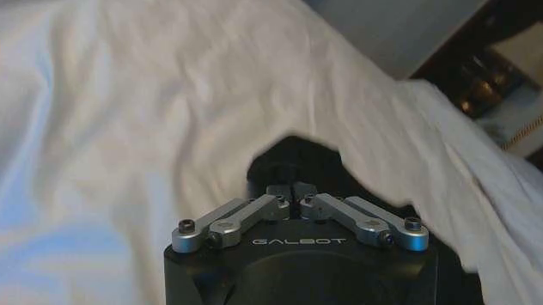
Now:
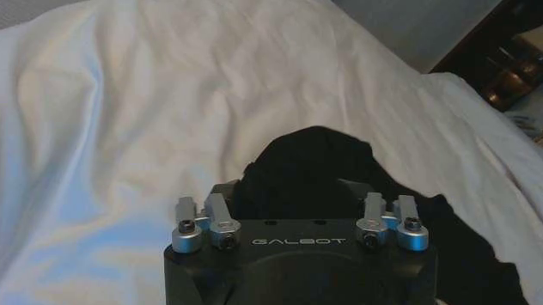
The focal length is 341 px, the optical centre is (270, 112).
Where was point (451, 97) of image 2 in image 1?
[424, 105]
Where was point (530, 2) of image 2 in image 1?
[501, 15]
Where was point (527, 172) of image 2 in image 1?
[493, 178]
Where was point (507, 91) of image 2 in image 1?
[479, 100]
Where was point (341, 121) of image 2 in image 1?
[308, 127]
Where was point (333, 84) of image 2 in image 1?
[304, 90]
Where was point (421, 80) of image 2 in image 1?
[395, 87]
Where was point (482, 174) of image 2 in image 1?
[448, 181]
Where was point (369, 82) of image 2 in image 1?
[341, 89]
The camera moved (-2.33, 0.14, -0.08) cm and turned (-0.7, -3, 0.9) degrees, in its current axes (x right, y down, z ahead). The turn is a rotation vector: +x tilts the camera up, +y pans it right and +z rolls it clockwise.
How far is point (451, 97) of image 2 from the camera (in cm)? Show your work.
Same point in image 1: (424, 105)
Lens distortion: small
With the camera's turn undone = (424, 105) rotated by (0.7, 3, -0.9) degrees = (446, 98)
Shift in x = 446 - 451 = -5 px, too small to triangulate
Estimated depth ≈ 148.1 cm
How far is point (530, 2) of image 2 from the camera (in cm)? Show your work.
Same point in image 1: (501, 15)
Lens distortion: small
With the camera's turn undone = (501, 15) rotated by (0.7, 3, -0.9) degrees = (527, 3)
Shift in x = 527 - 530 = -3 px, too small to triangulate
Estimated depth ≈ 300.2 cm
